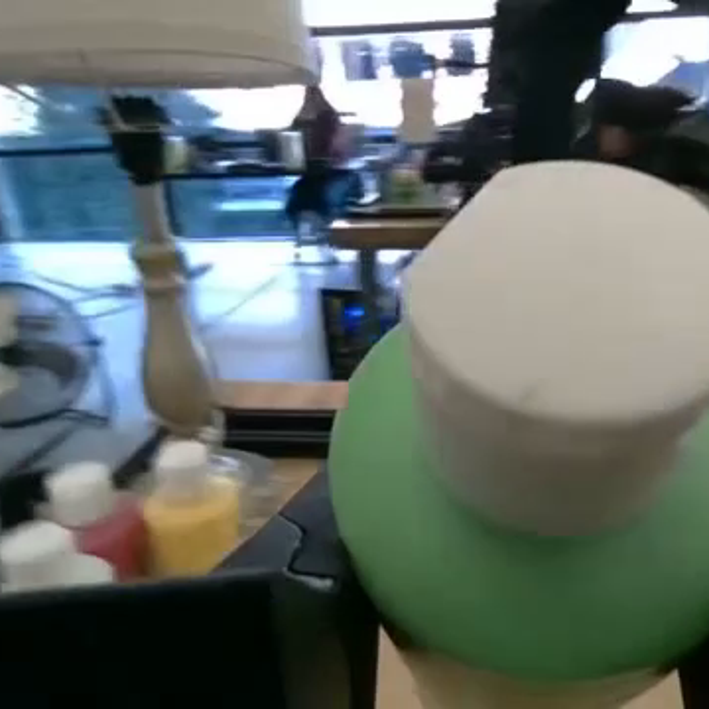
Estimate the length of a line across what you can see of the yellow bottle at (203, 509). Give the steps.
Physical size ≈ 4.8 cm
Edge pixels: (144, 509), (237, 509)
Size in the image = 237 - 144 = 93 px
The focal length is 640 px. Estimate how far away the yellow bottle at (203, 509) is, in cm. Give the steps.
Depth = focal length × physical size / size in the image = 640 × 4.8 / 93 = 33.0 cm
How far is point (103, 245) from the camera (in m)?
4.33
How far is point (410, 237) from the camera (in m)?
1.84
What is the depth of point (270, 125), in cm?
398.9
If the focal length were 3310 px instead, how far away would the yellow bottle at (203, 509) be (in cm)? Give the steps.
Depth = focal length × physical size / size in the image = 3310 × 4.8 / 93 = 170.8 cm
